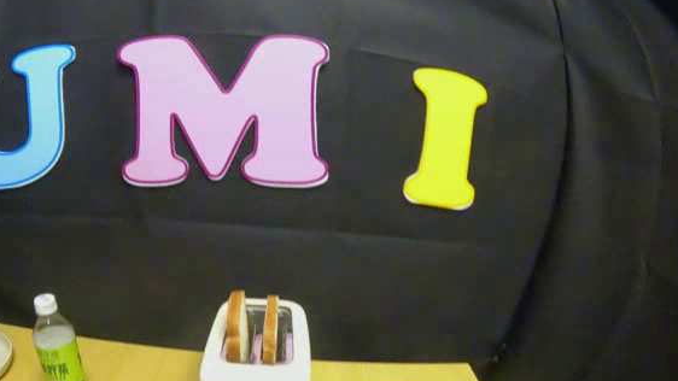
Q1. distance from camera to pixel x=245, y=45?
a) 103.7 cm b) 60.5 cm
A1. b)

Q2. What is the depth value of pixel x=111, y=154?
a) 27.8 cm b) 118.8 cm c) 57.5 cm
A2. c)

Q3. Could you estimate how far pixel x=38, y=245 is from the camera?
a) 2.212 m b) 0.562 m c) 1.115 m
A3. b)

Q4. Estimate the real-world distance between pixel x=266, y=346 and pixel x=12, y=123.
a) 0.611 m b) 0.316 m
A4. a)

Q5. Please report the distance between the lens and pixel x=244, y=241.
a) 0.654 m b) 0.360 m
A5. a)

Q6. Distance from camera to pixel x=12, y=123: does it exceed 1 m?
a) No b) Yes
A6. a)

